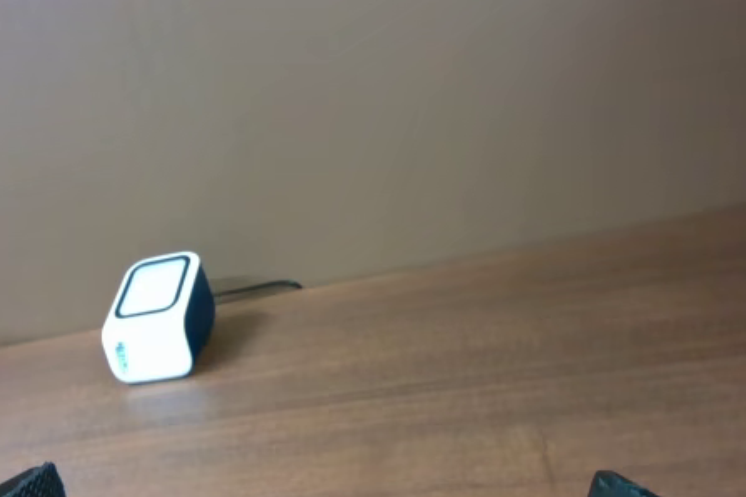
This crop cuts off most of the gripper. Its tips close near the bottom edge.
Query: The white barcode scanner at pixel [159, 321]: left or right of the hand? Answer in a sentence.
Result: Aligning the TCP with the white barcode scanner at pixel [159, 321] requires a shift to the left.
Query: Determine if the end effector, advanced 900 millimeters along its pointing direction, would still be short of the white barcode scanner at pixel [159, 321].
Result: Nope
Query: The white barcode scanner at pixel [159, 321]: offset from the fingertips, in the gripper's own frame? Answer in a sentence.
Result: Measured from the fingertips in the gripper frame, the white barcode scanner at pixel [159, 321] lies 158 millimeters left, 162 millimeters down and 382 millimeters forward.
